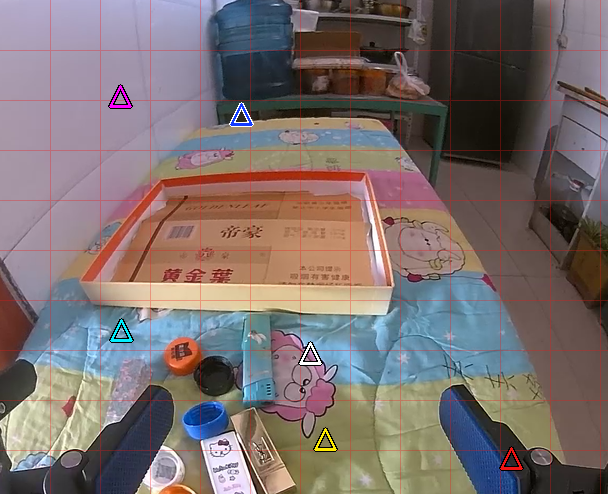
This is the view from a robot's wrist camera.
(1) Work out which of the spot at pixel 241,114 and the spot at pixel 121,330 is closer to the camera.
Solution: Pretty sure it's the spot at pixel 121,330.
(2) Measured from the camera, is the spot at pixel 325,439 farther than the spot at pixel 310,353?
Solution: No
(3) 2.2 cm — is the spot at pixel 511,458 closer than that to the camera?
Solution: No
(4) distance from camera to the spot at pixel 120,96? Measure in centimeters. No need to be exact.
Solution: The spot at pixel 120,96 sits about 47 cm away.
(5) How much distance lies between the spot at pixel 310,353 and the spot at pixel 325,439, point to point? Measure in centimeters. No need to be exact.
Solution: Somewhere around 7 cm.
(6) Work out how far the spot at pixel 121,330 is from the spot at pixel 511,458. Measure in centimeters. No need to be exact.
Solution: ~30 cm
